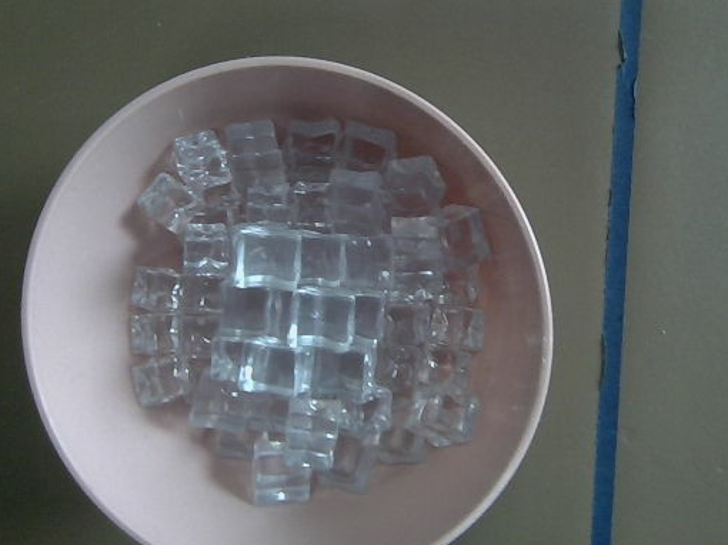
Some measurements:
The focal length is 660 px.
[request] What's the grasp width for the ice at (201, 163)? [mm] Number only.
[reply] 22
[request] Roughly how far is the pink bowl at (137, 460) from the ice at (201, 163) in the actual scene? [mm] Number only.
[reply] 130
